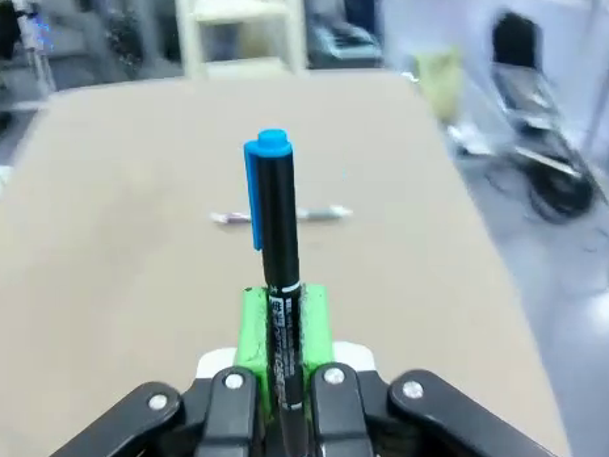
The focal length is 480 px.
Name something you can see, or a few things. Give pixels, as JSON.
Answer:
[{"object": "dark pen", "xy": [280, 242]}]

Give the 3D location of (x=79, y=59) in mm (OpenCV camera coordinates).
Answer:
(-1416, -1062, 2637)

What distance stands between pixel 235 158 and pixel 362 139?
166mm

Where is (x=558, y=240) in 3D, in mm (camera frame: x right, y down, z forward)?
(994, 55, 1680)

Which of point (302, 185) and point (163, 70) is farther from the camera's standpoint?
point (163, 70)

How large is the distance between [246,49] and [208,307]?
2.515 meters

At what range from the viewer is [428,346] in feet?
1.293

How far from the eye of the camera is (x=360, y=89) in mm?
699

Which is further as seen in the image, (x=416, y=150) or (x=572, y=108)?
(x=572, y=108)

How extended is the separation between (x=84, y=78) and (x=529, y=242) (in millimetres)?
2508

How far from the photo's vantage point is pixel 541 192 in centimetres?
185.3

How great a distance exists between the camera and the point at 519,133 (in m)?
2.150

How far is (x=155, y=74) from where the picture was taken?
2.461 m

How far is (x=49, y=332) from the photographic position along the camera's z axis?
1.289ft

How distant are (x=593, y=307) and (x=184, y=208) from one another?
1.522 meters

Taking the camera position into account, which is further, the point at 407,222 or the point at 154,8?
the point at 154,8

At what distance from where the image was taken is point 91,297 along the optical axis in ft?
1.390

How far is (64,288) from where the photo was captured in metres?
0.431
